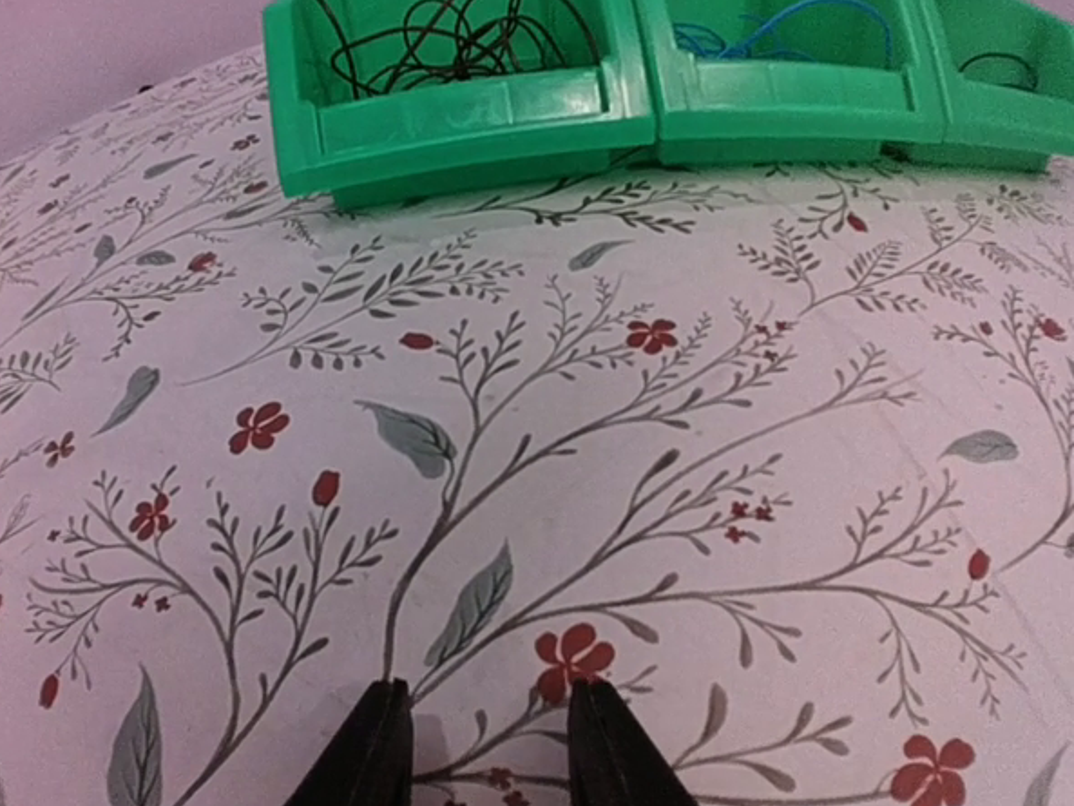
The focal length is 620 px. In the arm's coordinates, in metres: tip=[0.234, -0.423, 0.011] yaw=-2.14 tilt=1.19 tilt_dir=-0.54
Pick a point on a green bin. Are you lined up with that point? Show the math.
Green bin: pixel (460, 140)
Spot straight below the gripper: (493, 715)
Offset right in the image ~ -0.007 m
Offset up in the image ~ 0.154 m
Image right, in the arm's axes = (cos(yaw), sin(yaw)) = (cos(-2.14), sin(-2.14)) = (-0.539, -0.842)
Image up, in the arm's axes = (-sin(yaw), cos(yaw)) = (0.842, -0.539)
Move = offset right * image right + offset up * image up = -0.007 * (-0.539, -0.842) + 0.154 * (0.842, -0.539) = (0.133, -0.077) m
Target = tip + move = (0.234, -0.423) + (0.133, -0.077) = (0.367, -0.500) m
Length of the move = sqrt(0.133**2 + (-0.077)**2) = 0.154 m
Lined up (within 0.02 m)? 0.154 >= 0.02, so no
